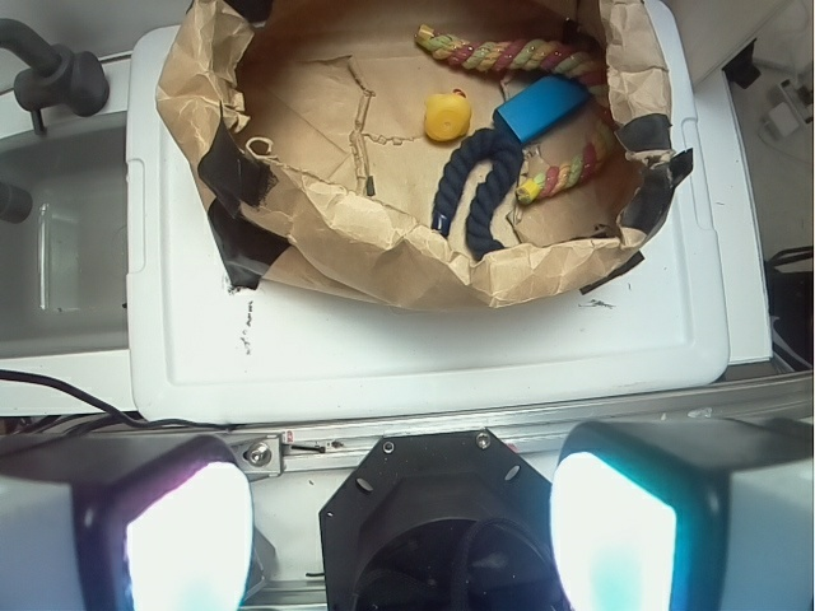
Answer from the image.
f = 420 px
Distance between the duck at 446,116 and the white tray at 382,358 please
Answer:
About 16.3 cm.
Planning a pinch grasp on the duck at 446,116: how wide is it?
Answer:
About 3.1 cm.
Depth of the white tray at 382,358 from the viewer?
Answer:
About 27.4 cm.
